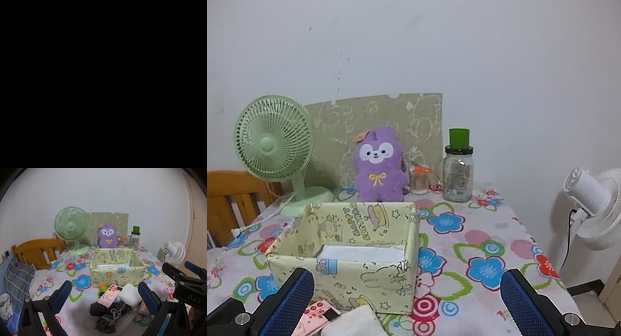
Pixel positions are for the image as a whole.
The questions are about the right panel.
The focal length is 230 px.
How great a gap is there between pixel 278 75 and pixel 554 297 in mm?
890

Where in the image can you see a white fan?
[602,208]

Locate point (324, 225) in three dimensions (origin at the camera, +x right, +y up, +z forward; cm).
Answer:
(-16.3, -10.2, 37.8)

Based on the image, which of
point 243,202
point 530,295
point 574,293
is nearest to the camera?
point 530,295

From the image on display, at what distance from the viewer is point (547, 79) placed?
60.8cm

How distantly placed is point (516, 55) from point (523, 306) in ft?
2.357

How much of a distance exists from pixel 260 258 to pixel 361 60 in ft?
1.897

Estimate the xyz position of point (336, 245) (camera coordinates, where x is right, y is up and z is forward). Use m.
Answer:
(-0.147, -0.142, 0.387)

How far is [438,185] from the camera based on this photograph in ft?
2.273

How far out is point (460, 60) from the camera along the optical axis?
603 millimetres

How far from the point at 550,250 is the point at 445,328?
80.3cm

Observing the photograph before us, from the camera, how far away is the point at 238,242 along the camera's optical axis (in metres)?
0.407

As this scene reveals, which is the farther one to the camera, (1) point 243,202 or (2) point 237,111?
(1) point 243,202

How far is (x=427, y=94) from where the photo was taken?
0.634 metres

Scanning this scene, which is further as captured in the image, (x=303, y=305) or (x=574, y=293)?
(x=574, y=293)

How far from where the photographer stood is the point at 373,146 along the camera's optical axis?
600 mm

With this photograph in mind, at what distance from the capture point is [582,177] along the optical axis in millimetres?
534

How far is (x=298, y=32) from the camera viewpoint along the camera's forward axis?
55.4cm

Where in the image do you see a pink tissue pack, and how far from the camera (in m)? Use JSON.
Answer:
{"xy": [309, 324], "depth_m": 0.197}
